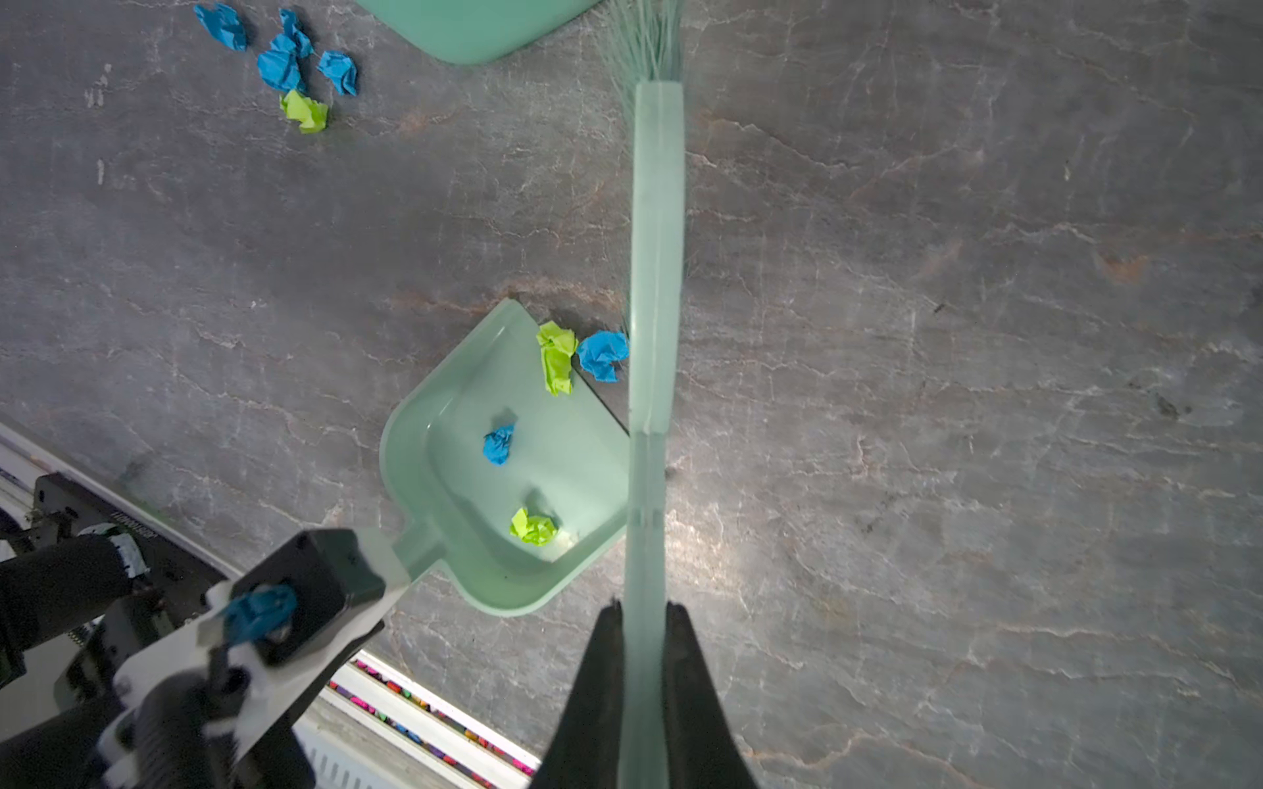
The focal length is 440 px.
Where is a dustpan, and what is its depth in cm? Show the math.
Pixel: (458, 497)
Edges: (419, 385), (579, 572)
Size in pixels = sqrt((579 - 419)^2 + (572 - 385)^2) = 246 px
Actual size: about 15.0 cm
Distance = focal length * actual size / size in pixels = 440 * 15.0 / 246 = 26.8 cm
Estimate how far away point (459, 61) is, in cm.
24.7
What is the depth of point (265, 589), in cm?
14.7
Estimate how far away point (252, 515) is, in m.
0.342
